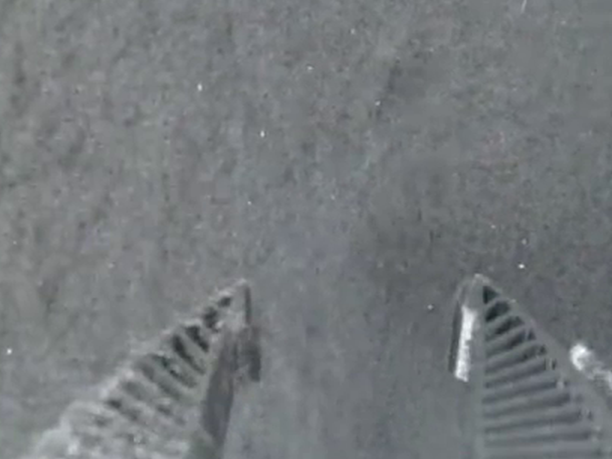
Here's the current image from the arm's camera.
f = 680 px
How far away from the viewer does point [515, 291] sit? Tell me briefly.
The camera sees point [515, 291] at a depth of 6.0 in.
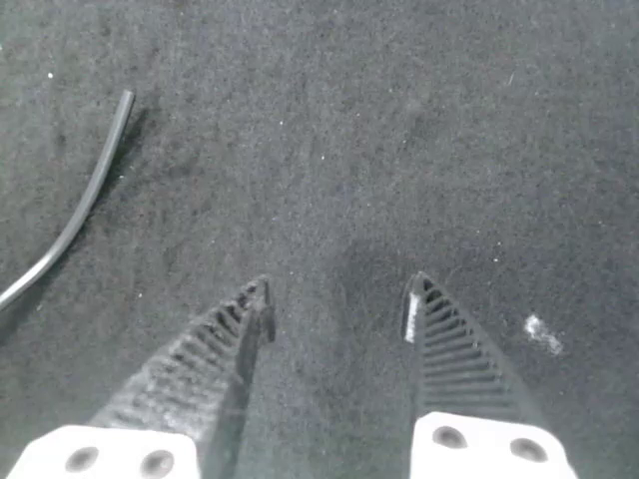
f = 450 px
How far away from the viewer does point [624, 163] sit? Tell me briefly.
The camera sees point [624, 163] at a depth of 5.8 in.
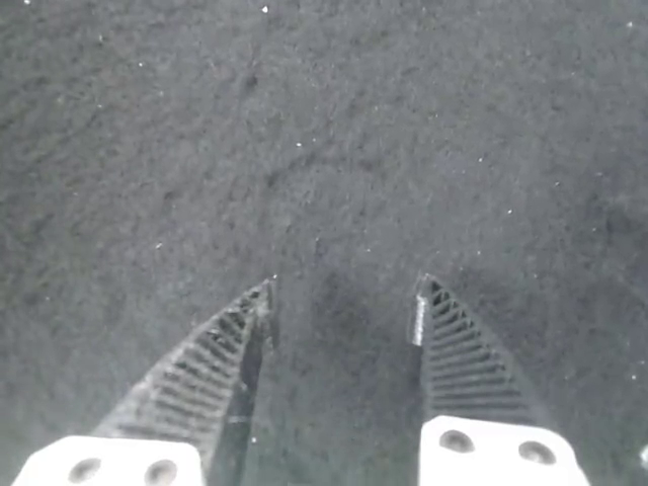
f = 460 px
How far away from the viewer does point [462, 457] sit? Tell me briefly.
The camera sees point [462, 457] at a depth of 2.9 in.
